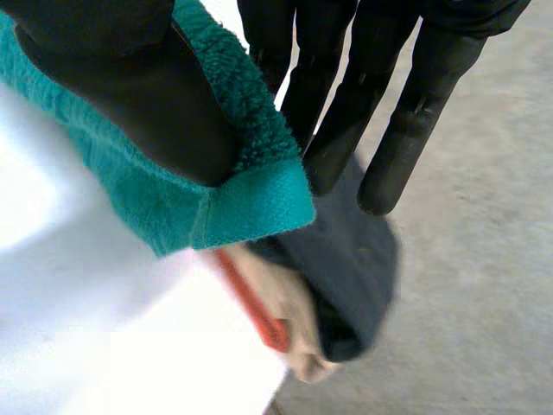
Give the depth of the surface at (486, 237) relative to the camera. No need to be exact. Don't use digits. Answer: sixty-eight centimetres
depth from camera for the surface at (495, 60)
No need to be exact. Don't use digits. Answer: fifty-six centimetres
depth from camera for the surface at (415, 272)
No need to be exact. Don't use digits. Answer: seventy-nine centimetres
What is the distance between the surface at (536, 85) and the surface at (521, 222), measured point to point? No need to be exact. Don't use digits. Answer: twenty-five centimetres
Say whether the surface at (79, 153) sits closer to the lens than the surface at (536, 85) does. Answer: yep
